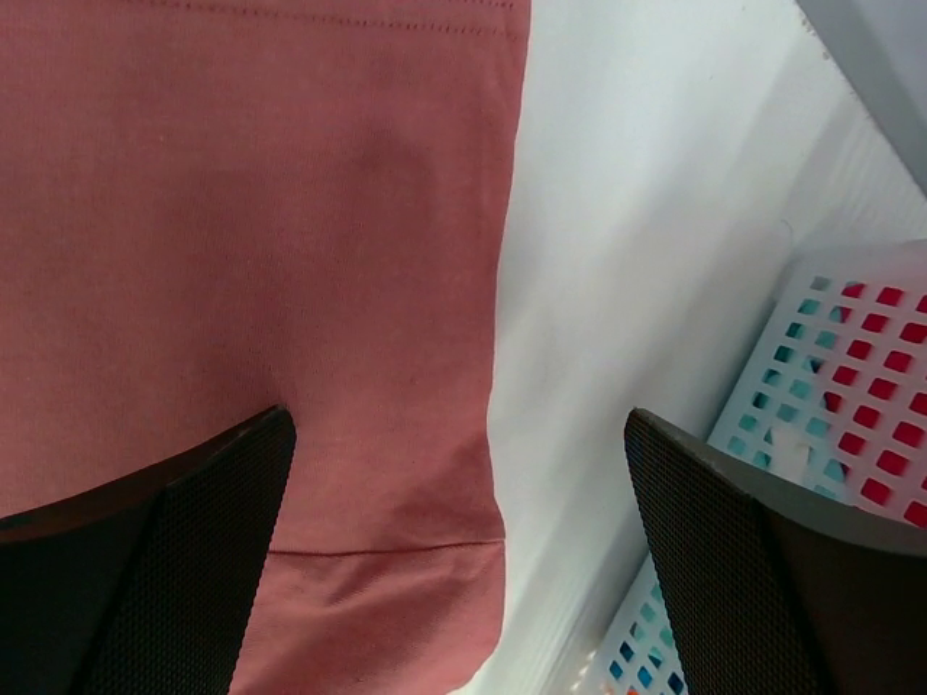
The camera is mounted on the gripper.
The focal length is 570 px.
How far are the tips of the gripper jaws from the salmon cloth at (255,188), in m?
About 0.07 m straight-line.

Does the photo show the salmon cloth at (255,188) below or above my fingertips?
In the photo, the salmon cloth at (255,188) is above the fingertips.

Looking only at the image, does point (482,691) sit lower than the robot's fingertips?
Yes.

